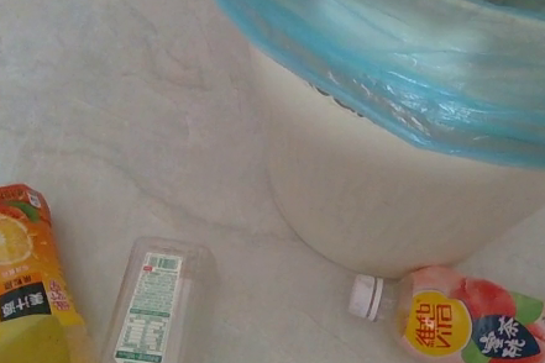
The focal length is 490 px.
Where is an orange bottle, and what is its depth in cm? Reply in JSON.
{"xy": [4, 240], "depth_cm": 33.5}
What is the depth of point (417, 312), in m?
0.328
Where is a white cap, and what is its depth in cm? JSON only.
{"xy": [366, 292], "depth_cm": 34.5}
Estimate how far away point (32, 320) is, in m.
0.085
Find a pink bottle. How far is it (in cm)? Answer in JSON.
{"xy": [462, 324], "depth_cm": 32.0}
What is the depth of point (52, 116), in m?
0.458
